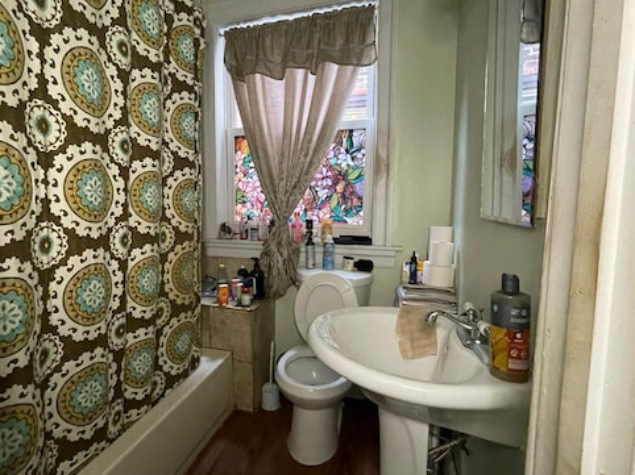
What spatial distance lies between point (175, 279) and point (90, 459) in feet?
2.32

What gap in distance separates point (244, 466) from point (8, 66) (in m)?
1.71

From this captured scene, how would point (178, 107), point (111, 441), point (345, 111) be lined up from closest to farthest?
point (111, 441), point (178, 107), point (345, 111)

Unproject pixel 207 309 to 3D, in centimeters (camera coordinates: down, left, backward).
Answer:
(40, 62, -184)

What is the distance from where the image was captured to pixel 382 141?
6.34 ft

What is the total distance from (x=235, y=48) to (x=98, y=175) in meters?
1.36

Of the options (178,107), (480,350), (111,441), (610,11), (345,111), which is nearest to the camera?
(610,11)

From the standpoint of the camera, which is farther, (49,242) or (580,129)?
(49,242)

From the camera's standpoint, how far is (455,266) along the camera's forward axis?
1618 mm

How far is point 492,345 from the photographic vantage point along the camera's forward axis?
774 mm

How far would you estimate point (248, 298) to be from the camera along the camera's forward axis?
1838 millimetres

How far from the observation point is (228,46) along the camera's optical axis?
199 cm

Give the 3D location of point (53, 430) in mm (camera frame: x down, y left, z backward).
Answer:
(594, 813, -954)

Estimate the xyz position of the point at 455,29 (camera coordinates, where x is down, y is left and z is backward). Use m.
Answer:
(-1.04, -0.67, -1.79)

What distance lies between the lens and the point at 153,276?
1.30 m

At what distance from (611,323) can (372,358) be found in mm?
825

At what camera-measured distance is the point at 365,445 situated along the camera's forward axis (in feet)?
5.71

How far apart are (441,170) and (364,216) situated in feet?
1.55

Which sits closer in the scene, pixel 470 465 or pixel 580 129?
pixel 580 129

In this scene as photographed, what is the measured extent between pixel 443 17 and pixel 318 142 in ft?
2.82

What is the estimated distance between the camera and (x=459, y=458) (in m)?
1.43

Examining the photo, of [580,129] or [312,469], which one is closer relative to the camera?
[580,129]

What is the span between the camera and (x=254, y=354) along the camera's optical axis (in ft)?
6.10
